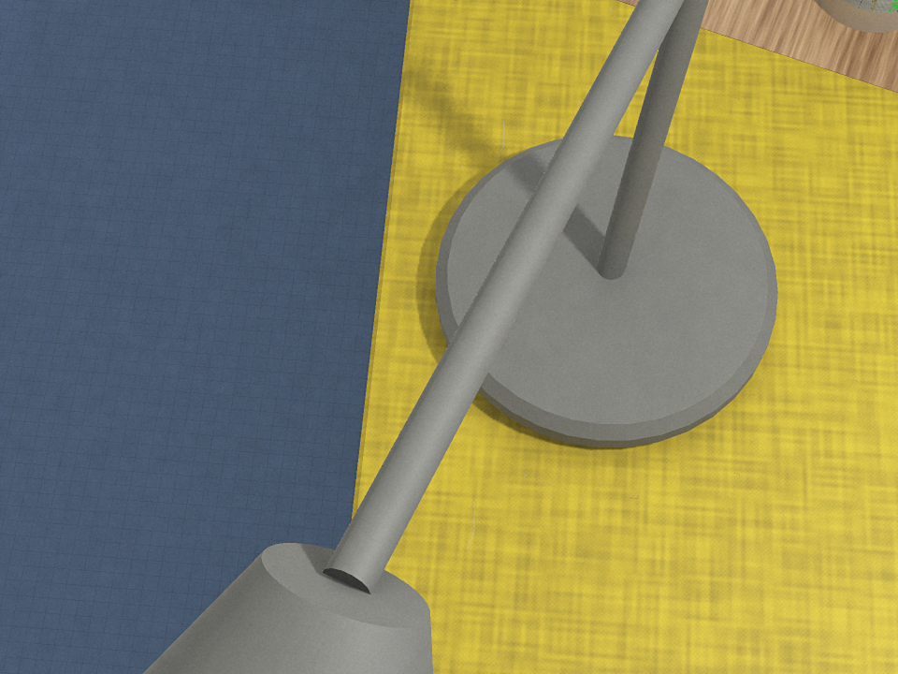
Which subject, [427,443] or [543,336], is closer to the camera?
[427,443]

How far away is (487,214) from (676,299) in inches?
3.41

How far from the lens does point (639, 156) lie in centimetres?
55.1

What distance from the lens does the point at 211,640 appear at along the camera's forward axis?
313mm

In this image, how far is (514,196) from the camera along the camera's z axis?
618mm

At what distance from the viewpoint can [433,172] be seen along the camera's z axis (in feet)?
2.113

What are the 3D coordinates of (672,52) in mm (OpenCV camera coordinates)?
(79, -100, 514)

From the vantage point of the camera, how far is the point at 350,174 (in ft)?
4.709

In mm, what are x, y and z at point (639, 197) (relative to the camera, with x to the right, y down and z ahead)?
(74, -54, 567)

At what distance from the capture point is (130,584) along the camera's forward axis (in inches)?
49.86

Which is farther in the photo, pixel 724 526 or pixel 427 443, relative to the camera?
pixel 724 526

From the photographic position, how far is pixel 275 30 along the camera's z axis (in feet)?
4.946

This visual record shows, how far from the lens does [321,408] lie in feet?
4.374

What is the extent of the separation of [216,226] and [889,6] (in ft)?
2.850

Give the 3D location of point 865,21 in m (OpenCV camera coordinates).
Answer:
(0.190, -0.144, 0.667)

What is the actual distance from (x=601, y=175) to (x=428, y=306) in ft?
0.304

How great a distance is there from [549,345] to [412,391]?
6.0 centimetres

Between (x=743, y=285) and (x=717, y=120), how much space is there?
0.094 m

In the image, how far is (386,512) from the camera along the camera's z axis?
330 millimetres

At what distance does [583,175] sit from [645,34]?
5.6 centimetres
